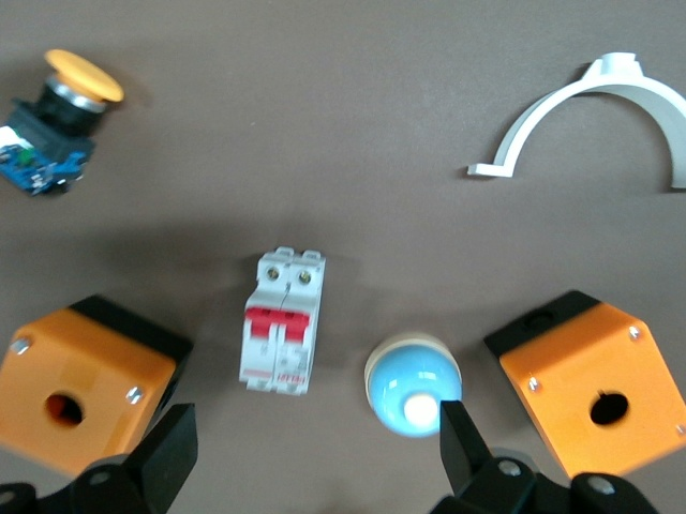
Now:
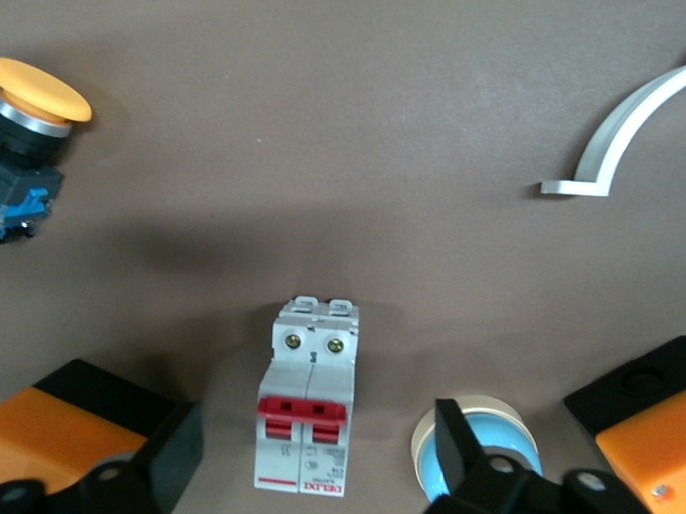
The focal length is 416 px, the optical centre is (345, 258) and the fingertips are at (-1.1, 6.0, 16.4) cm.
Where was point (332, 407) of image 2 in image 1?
[300, 315]
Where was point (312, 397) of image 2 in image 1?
[286, 308]
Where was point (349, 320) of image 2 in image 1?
[317, 262]
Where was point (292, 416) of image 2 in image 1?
[270, 319]
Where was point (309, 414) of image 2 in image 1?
[282, 319]
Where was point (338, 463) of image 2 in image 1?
[303, 360]
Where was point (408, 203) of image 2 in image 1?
[367, 178]
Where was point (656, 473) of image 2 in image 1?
[533, 374]
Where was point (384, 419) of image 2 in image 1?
[343, 349]
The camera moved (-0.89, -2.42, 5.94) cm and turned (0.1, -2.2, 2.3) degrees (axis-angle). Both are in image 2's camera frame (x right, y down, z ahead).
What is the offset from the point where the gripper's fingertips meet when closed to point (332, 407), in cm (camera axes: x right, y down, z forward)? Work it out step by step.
Match in image 1: (300, 315)
Lens distortion: small
Without the rotation = (300, 315) rotated by (-0.1, 2.2, -2.3) degrees = (318, 317)
Disparity in y = 317 - 407 = -90 px
Pixels from centre = 317 - 258 = 59 px
Depth = (focal length · move down - pixels from centre · move ahead) / disparity = (416 · (-2.42) - 59 · 5.94) / (-90) = (-1006.72 - 350.46) / (-90) = -1357.18 / (-90) = 15.1 cm
Right of the camera = (x - centre x) · depth / focal length = (332 - 345) · 15.1 / 416 = -0.5 cm
Down from the camera = (y - centre y) · depth / focal length = (407 - 258) · 15.1 / 416 = 5.4 cm
Offset = (right, down, depth) - fingertips = (-0.5, 5.4, 15.1) - (-1.1, 6.0, 16.4) = (0.6, -0.6, -1.3) cm
Between the fingers? yes
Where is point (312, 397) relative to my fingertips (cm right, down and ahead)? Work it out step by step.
Match in image 1: (286, 308)
Lens distortion: small
Without the rotation = (286, 308) rotated by (-0.1, 2.2, -2.3) degrees = (304, 311)
Disparity in y = 311 - 397 = -86 px
Pixels from centre = 311 - 258 = 53 px
Depth = (focal length · move down - pixels from centre · move ahead) / disparity = (416 · (-2.42) - 53 · 5.94) / (-86) = (-1006.72 - 314.82) / (-86) = -1321.54 / (-86) = 15.4 cm
Right of the camera = (x - centre x) · depth / focal length = (312 - 345) · 15.4 / 416 = -1.2 cm
Down from the camera = (y - centre y) · depth / focal length = (397 - 258) · 15.4 / 416 = 5.1 cm
Offset = (right, down, depth) - fingertips = (-1.2, 5.1, 15.4) - (-1.1, 6.0, 16.4) = (-0.1, -0.9, -1.0) cm
Between the fingers? yes
